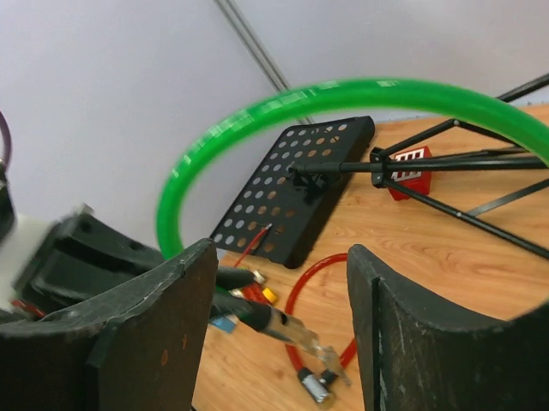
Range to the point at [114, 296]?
9.0 cm
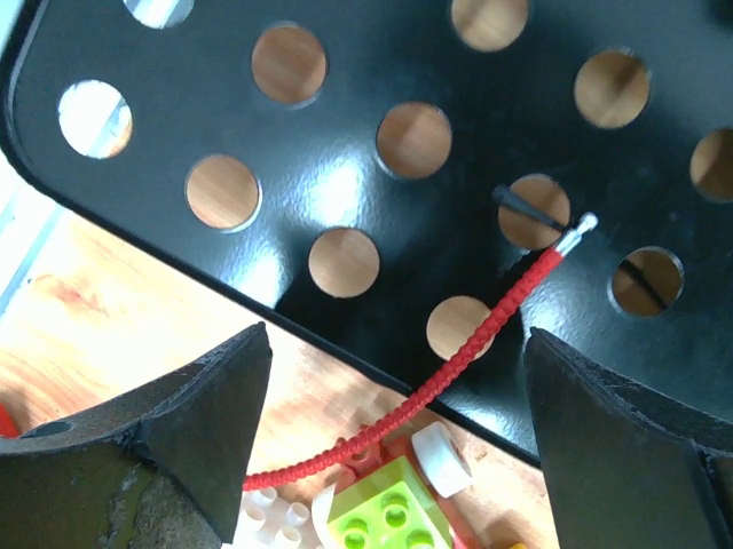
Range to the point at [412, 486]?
16.9 cm
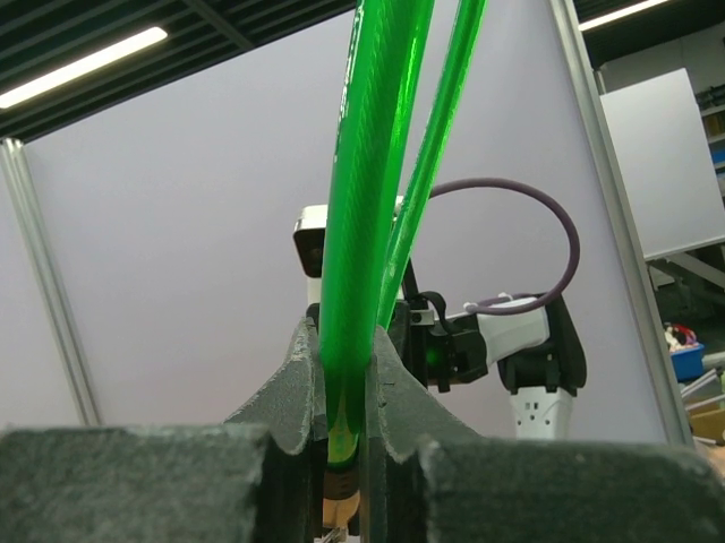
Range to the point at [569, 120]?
76.0 cm
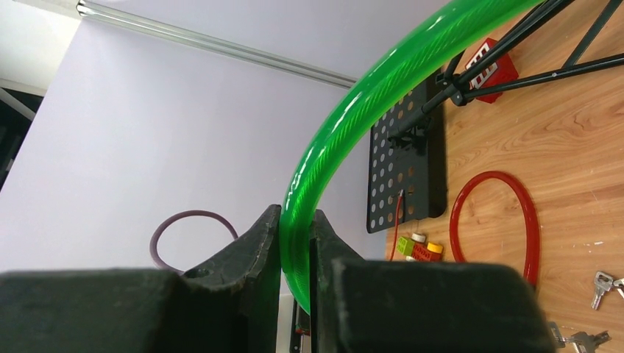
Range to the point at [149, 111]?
85.1 cm
